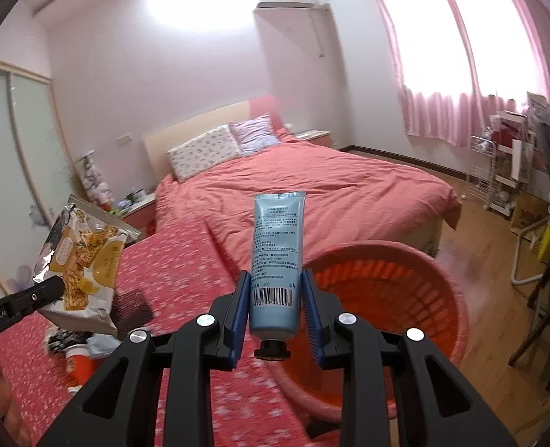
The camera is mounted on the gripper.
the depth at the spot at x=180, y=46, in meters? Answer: Estimated at 1.659 meters.
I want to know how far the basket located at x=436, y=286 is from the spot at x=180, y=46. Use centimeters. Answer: Around 266.3 centimeters.
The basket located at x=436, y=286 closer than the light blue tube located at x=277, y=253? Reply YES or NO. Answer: NO
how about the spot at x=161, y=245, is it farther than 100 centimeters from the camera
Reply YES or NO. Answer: NO
